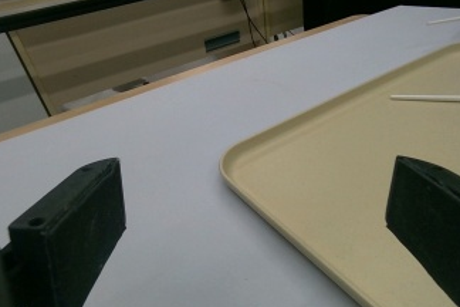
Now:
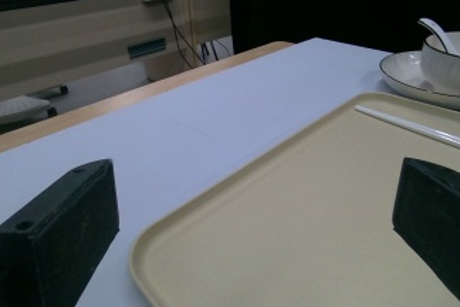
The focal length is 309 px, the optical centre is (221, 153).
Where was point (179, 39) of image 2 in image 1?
[253, 30]
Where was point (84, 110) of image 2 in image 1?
[171, 77]
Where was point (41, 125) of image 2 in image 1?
[137, 90]
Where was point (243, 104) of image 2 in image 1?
[320, 63]
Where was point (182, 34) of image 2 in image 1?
[256, 26]
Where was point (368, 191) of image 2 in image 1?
[457, 123]
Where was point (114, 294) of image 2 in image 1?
[205, 193]
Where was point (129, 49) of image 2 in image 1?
[206, 42]
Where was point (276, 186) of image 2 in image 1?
[354, 121]
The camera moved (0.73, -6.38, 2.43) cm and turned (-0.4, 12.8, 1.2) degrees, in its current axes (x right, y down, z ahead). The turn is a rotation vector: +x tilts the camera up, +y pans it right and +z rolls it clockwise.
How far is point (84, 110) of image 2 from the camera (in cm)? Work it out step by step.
In image 1: (171, 77)
Lens distortion: small
With the camera's turn undone = (171, 77) rotated by (0.4, -12.8, -1.2) degrees = (94, 72)
Parallax in y = 72 - 110 = -38 px
Pixels from centre = 72 - 153 = -81 px
Depth = (focal length * move down - pixels from centre * move ahead) / parallax = (309 * (-6.38) - (-81) * 2.43) / (-38) = (-1971.42 - (-196.83)) / (-38) = -1774.59 / (-38) = 46.7 cm
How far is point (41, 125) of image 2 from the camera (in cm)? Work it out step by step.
In image 1: (137, 90)
Lens distortion: small
With the camera's turn undone = (137, 90) rotated by (0.4, -12.8, -1.2) degrees = (55, 84)
Parallax in y = 84 - 125 = -41 px
Pixels from centre = 84 - 153 = -69 px
Depth = (focal length * move down - pixels from centre * move ahead) / parallax = (309 * (-6.38) - (-69) * 2.43) / (-41) = (-1971.42 - (-167.67)) / (-41) = -1803.75 / (-41) = 44.0 cm
